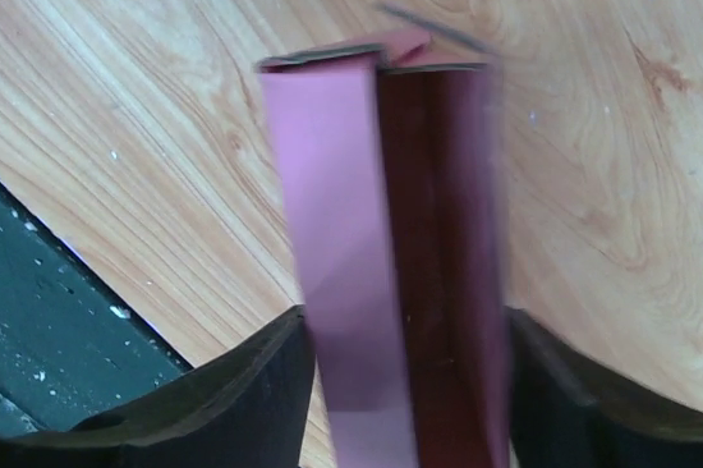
### Fingertips: closer than 4 in to the slim pink card box at (372, 228)?
yes

